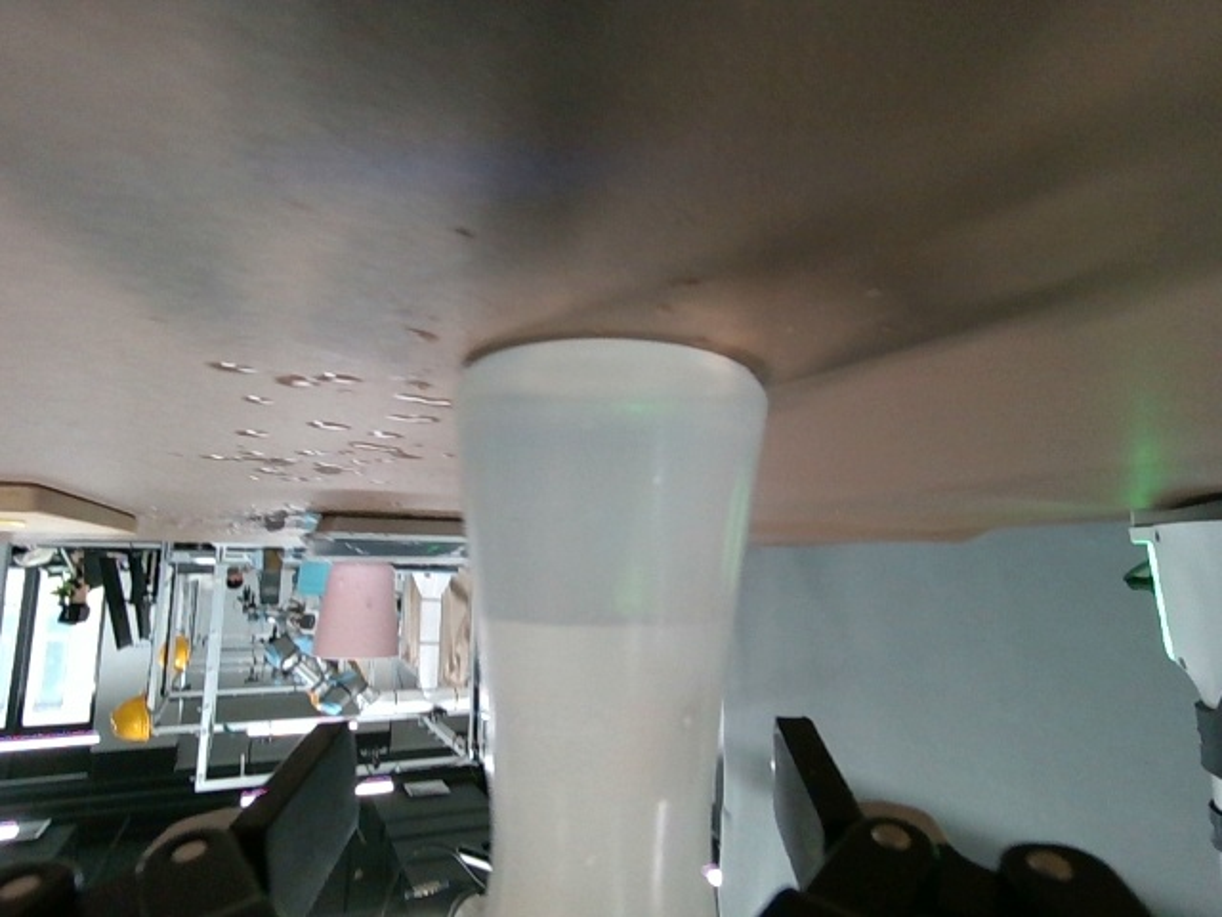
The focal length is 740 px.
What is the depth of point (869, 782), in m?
1.69
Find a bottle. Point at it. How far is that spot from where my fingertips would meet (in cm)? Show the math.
Where the fingertips would meet: pixel (566, 730), depth ≈ 16.4 cm
Bottle: pixel (610, 574), depth ≈ 13.9 cm
Ahead = object depth − fingertip depth = 13.9 − 16.4 = -2.5 cm
Right of the fingertips ≈ 1.0 cm
Down from the fingertips ≈ -3.9 cm
Total distance = √(ahead² + right² + down²) = √((-2.5)² + 1.0² + (-3.9)²) = 4.7 cm
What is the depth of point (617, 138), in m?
0.07
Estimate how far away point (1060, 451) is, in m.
0.26
